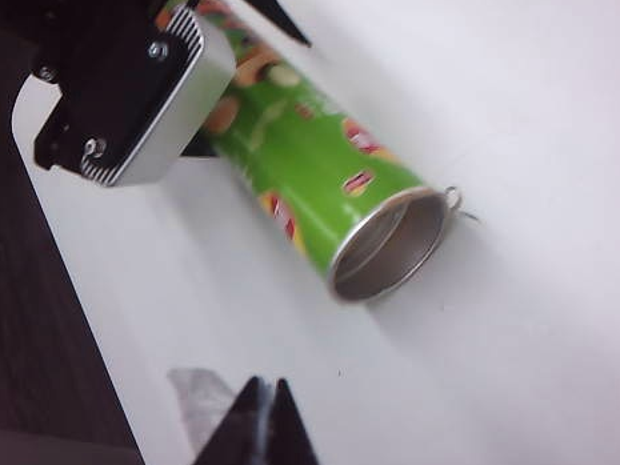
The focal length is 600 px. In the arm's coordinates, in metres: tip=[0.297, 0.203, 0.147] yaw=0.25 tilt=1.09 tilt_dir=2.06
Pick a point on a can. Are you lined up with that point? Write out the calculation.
Can: pixel (344, 200)
Where the gripper would land if lowered straight down: (507, 448)
Error right in the picture ≈ -0.043 m
Error up in the picture ≈ 0.093 m
Picture right, in the arm's axes = (cos(yaw), sin(yaw)) = (cos(0.25), sin(0.25)) = (0.969, 0.247)
Picture up, in the arm's axes = (-sin(yaw), cos(yaw)) = (-0.247, 0.969)
Move = error right * picture right + error up * picture up = -0.043 * (0.969, 0.247) + 0.093 * (-0.247, 0.969) = (-0.065, 0.079) m
Goal = tip + move = (0.297, 0.203) + (-0.065, 0.079) = (0.232, 0.282) m
Length of the move = sqrt((-0.065)^2 + 0.079^2) = 0.102 m
Lined up (within 0.02 m)? 0.102 >= 0.02, so no
